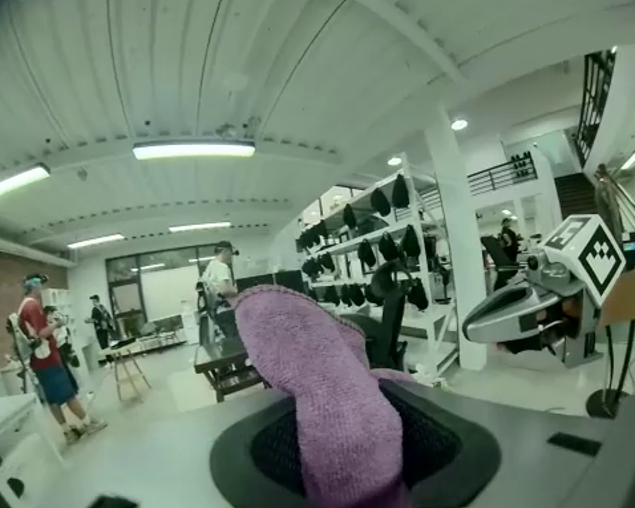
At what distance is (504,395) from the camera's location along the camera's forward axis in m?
0.900

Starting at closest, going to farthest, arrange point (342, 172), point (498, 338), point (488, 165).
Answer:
1. point (498, 338)
2. point (342, 172)
3. point (488, 165)

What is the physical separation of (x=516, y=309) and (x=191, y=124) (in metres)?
2.777

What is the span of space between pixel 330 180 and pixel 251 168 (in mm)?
1270

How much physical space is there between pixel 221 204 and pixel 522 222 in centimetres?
847.2

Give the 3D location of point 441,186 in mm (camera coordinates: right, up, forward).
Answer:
(1129, 662, 1636)

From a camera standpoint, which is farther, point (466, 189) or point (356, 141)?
point (356, 141)

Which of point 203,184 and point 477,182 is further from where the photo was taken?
point 477,182

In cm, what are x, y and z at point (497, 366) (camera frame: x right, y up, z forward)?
(169.9, -104.8, 126.6)

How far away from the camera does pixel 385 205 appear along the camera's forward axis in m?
1.697

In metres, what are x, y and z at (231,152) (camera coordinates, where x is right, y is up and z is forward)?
(-0.899, 1.056, 1.985)

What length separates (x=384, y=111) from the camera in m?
2.085

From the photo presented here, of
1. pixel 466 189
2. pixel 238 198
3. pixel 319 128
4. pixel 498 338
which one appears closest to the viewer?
pixel 498 338

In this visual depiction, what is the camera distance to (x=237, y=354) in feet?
4.620

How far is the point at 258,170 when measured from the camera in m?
3.160

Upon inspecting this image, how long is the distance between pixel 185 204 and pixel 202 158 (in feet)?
5.046

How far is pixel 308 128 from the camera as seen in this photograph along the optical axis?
7.735 ft

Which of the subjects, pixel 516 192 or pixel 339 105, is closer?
pixel 339 105

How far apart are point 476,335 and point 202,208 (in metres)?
4.521

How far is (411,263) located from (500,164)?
733.7cm

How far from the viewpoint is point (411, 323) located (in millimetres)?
1519

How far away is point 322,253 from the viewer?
101.50 inches

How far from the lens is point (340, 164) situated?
9.534ft
